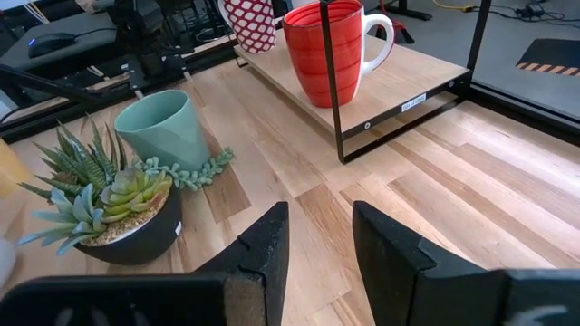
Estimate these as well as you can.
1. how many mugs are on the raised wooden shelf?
there are two mugs on the shelf.
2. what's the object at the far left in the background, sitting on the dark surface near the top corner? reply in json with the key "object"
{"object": "computer mouse"}
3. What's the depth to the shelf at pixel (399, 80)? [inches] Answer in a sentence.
The camera sees the shelf at pixel (399, 80) at a depth of 15.0 inches.
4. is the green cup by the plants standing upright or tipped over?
tipped over
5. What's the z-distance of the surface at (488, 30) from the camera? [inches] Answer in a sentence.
The camera sees the surface at (488, 30) at a depth of 100.1 inches.
